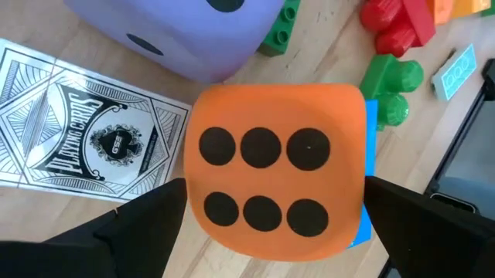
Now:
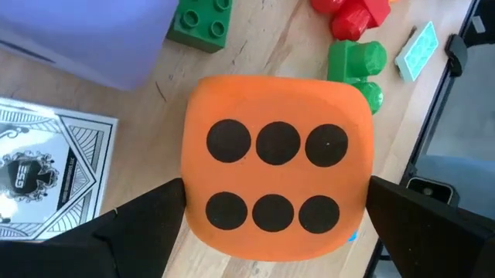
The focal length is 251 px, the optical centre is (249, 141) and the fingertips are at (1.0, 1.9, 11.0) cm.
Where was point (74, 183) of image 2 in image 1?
[153, 155]
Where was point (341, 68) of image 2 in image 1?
[375, 81]
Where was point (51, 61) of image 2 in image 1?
[159, 53]
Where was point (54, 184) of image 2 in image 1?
[139, 154]
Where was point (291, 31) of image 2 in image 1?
[339, 43]
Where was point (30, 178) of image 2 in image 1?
[123, 147]
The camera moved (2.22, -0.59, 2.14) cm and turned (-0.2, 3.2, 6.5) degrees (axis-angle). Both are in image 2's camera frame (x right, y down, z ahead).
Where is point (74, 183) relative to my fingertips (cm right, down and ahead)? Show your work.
In image 1: (153, 155)
Lens distortion: small
Without the rotation = (153, 155) rotated by (0.2, -3.2, -6.5) degrees = (139, 166)
Shift in x = 139 − 74 = 65 px
Pixels from centre = 139 − 249 = -110 px
Depth = (focal length × move right − pixels from centre × move ahead) ÷ shift = (251 × 2.22 − (-110) × 2.14) ÷ 65 = (557.22 − (-235.4)) ÷ 65 = 792.62 ÷ 65 = 12.2 cm
Right of the camera = (x − centre x) × depth ÷ focal length = (74 − 249) × 12.2 ÷ 251 = -8.5 cm
Down from the camera = (y − centre y) × depth ÷ focal length = (183 − 141) × 12.2 ÷ 251 = 2.0 cm
Offset = (right, down, depth) − fingertips = (-8.5, 2.0, 12.2) − (1.0, 1.9, 11.0) = (-9.5, 0.1, 1.2) cm
Is that point where the fingertips would close? no
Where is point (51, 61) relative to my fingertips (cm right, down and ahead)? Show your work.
In image 1: (159, 53)
Lens distortion: small
Without the rotation = (159, 53) rotated by (0.2, -3.2, -6.5) degrees = (133, 62)
Shift in x = 133 − 51 = 82 px
Pixels from centre = 133 − 249 = -116 px
Depth = (focal length × move right − pixels from centre × move ahead) ÷ shift = (251 × 2.22 − (-116) × 2.14) ÷ 82 = (557.22 − (-248.24)) ÷ 82 = 805.46 ÷ 82 = 9.8 cm
Right of the camera ≈ -7.9 cm
Down from the camera ≈ -3.2 cm
Offset = (right, down, depth) − fingertips = (-7.9, -3.2, 9.8) − (1.0, 1.9, 11.0) = (-8.9, -5.1, -1.2) cm
Is that point where the fingertips would close? no
